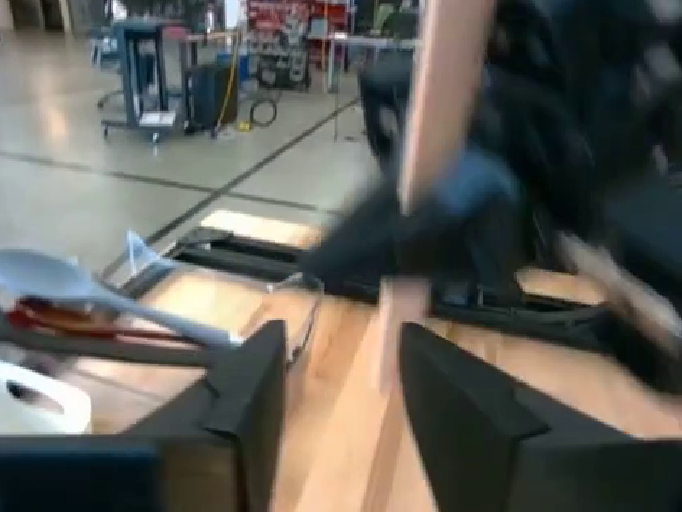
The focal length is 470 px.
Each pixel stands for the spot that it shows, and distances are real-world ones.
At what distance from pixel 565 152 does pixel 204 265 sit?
1.777 feet

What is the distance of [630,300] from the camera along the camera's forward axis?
142mm

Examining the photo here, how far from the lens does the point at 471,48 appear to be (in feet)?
0.49

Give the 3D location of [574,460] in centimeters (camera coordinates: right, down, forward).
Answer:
(2.5, 2.2, 5.1)

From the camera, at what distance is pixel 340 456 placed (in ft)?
1.27

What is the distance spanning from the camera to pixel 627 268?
0.14 metres

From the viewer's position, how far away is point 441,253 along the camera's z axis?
178mm

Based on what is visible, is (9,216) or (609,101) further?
(9,216)

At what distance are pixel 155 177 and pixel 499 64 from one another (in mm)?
3431

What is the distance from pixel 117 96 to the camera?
4.65 m

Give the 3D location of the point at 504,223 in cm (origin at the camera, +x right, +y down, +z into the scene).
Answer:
(5.5, -1.1, 16.4)

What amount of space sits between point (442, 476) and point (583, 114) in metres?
0.13

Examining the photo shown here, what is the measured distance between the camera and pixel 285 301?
577 mm

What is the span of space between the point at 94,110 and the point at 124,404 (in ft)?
16.32

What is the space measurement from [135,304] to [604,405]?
1.491 feet

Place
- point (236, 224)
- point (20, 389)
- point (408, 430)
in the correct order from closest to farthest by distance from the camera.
point (20, 389) → point (408, 430) → point (236, 224)

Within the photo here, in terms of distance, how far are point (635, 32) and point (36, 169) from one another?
3887mm

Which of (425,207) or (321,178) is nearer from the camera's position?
(425,207)

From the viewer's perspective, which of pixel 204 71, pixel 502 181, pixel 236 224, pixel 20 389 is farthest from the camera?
pixel 204 71

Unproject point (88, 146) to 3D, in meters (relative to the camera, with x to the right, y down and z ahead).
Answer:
(-2.114, -0.916, 3.746)

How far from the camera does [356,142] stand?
439.0 cm

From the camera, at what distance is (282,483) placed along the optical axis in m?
0.36

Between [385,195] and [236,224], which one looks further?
[236,224]
